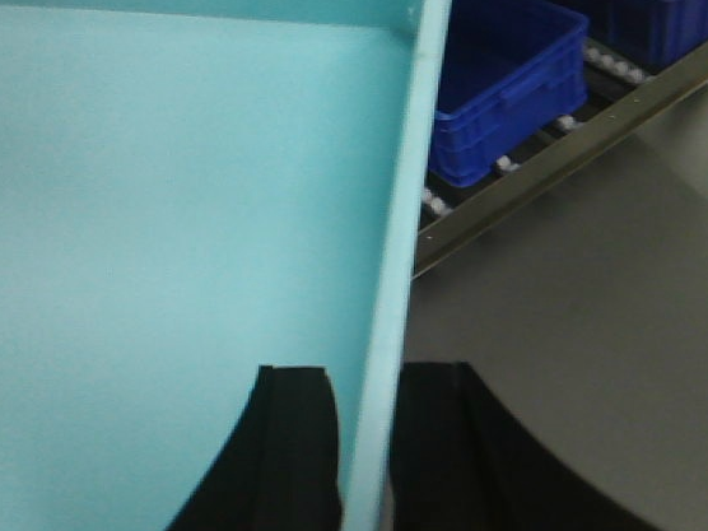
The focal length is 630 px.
(1) Can you tell me whether point <70, 82> or point <283, 492> is closer to the camera?
Solution: Looking at point <70, 82> and point <283, 492>, the camera sits closer to point <283, 492>.
(2) Where along the depth axis is point <553, 459>, counting from the camera in mm?
Solution: Seen from the camera, point <553, 459> lies at a depth of 86 millimetres.
(3) Compare point <260, 13> with point <669, 27>: which one is closer to the camera?
Solution: Weighing point <260, 13> against point <669, 27> for camera distance, the nearer is point <260, 13>.
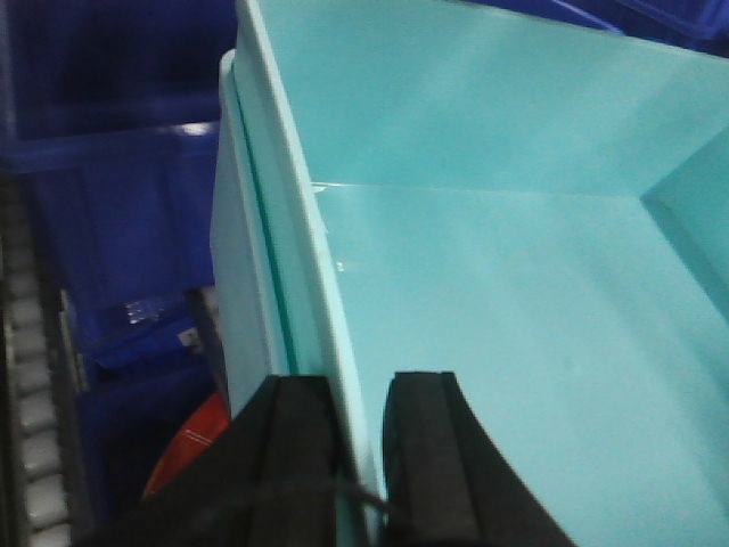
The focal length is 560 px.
(4) Can you tell me whether point <147, 17> or point <353, 482> is closer to the camera?
Solution: Looking at point <147, 17> and point <353, 482>, the camera sits closer to point <353, 482>.
(5) Where along the depth axis is point <137, 194>, counting from the camera in mm?
Solution: Seen from the camera, point <137, 194> lies at a depth of 394 millimetres.
(6) Compare point <449, 467> with point <670, 262>: which one is closer to the camera?
Solution: Weighing point <449, 467> against point <670, 262> for camera distance, the nearer is point <449, 467>.
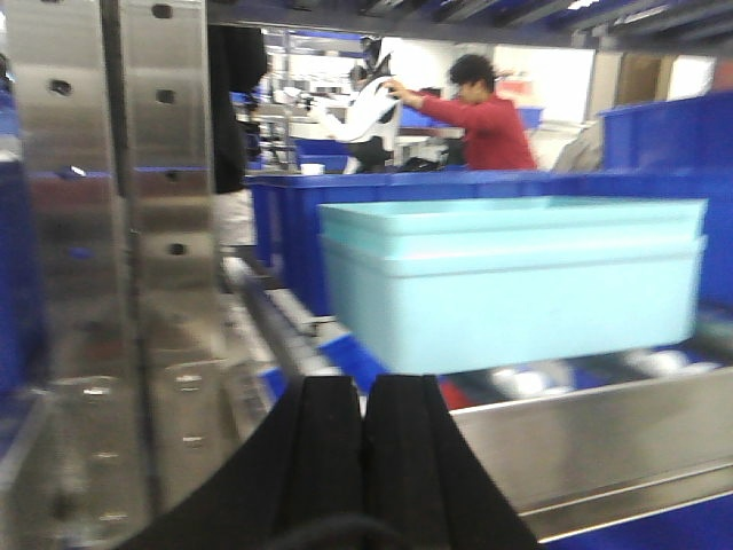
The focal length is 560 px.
(7) Can you tell me whether point <726, 489> or point <379, 461> is closer to the camera?
Solution: Looking at point <726, 489> and point <379, 461>, the camera sits closer to point <379, 461>.
(8) Where along the depth axis is point <152, 38>, counting from the camera in mm?
Solution: Seen from the camera, point <152, 38> lies at a depth of 337 millimetres.
(9) Compare point <209, 370> with point <38, 52>: which one is closer to the camera?
Solution: Weighing point <209, 370> against point <38, 52> for camera distance, the nearer is point <38, 52>.
